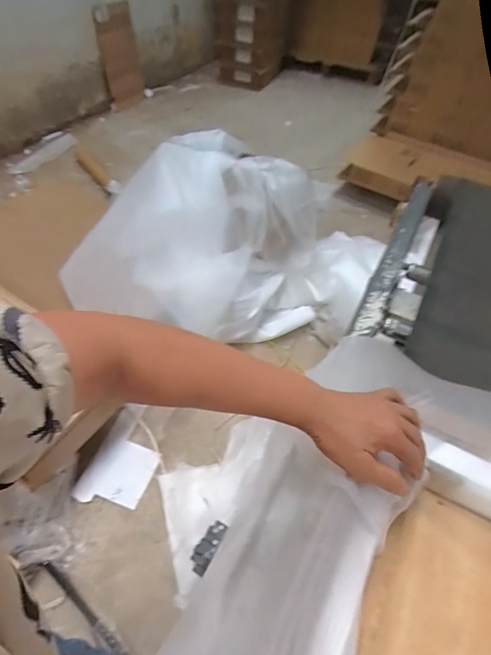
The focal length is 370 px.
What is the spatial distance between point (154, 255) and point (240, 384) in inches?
54.49

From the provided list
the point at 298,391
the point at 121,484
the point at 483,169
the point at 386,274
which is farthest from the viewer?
the point at 483,169

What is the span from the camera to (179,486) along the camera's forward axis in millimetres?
1228

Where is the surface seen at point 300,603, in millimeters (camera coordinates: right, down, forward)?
(51, 257, 344)

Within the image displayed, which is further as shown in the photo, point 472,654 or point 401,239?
point 401,239

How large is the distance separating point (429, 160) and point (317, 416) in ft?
7.38

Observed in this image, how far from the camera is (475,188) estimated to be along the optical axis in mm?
952

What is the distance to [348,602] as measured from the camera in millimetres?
320

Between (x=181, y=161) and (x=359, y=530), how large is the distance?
1411 millimetres

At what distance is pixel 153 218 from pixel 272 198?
1.687 ft

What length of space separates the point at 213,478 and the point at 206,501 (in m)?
0.09

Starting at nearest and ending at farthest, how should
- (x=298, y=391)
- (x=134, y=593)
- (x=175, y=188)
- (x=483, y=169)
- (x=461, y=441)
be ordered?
(x=298, y=391), (x=461, y=441), (x=134, y=593), (x=175, y=188), (x=483, y=169)

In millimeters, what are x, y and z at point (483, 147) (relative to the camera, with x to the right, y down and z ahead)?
(1349, -1020, 2094)

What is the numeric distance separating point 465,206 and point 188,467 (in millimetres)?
1175

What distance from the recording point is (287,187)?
157.1cm

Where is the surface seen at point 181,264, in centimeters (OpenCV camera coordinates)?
(-27.4, -26.9, 158.0)

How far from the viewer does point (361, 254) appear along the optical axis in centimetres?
176.7

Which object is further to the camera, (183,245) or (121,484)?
(183,245)

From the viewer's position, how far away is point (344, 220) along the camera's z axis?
211.1cm

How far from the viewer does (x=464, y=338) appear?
2.263 ft

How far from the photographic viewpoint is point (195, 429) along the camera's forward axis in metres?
1.44

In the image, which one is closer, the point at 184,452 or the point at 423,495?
the point at 423,495

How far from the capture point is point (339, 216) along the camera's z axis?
83.02 inches
